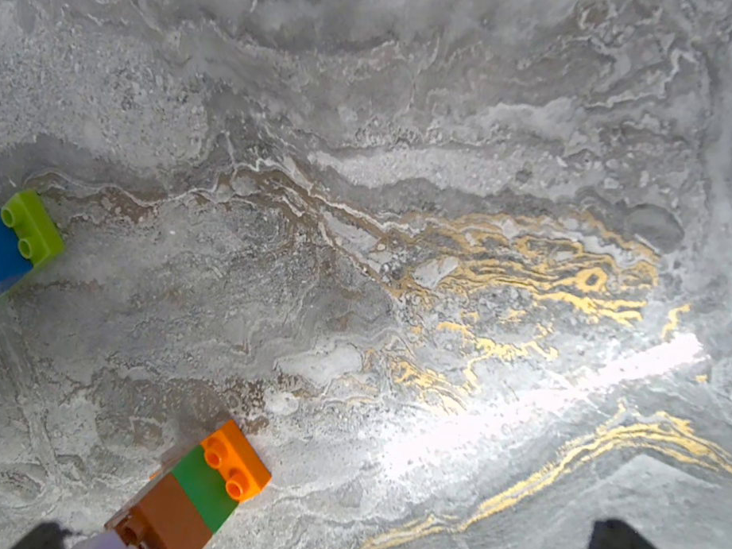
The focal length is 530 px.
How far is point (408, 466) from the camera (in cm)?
21.0
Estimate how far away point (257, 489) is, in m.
0.240
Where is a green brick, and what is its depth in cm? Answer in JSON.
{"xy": [197, 477], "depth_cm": 23.3}
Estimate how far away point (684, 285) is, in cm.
15.2
